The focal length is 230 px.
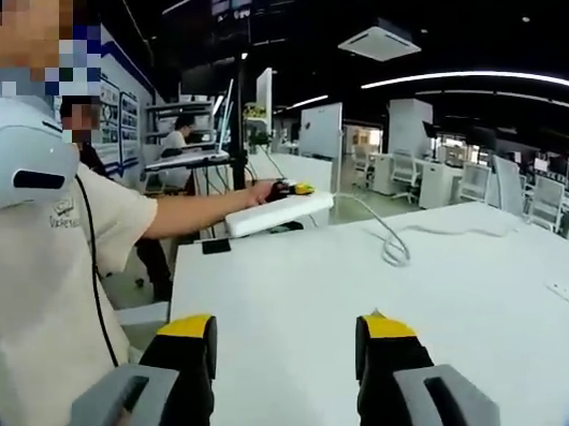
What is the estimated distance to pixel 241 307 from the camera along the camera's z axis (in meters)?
0.242

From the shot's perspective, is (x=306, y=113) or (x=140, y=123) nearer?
(x=306, y=113)

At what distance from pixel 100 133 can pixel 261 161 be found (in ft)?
6.444

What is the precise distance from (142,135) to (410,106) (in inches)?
262.99

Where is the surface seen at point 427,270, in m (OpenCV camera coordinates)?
(0.233, 0.094, 0.307)

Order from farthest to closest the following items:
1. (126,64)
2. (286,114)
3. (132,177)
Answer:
(286,114)
(132,177)
(126,64)

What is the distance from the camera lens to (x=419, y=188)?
348.1 cm

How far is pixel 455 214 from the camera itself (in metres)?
0.586

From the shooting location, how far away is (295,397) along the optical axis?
133 mm

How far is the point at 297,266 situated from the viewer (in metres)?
0.333

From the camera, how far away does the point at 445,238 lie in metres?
0.421

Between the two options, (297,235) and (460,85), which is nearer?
(297,235)

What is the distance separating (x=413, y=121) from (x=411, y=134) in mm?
390

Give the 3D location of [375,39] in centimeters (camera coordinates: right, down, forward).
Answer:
(120.0, -232.9, 217.9)

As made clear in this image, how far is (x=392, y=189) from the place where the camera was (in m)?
3.863

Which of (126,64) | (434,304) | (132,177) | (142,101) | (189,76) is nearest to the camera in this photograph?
(434,304)

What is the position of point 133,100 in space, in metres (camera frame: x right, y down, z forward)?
(-2.630, -1.977, 2.947)

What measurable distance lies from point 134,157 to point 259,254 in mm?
3973

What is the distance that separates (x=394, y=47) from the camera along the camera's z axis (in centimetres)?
228.8

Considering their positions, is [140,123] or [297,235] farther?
[140,123]

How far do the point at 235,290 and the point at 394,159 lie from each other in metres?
4.010

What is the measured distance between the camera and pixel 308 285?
0.287 metres

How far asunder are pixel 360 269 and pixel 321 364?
7.24 inches
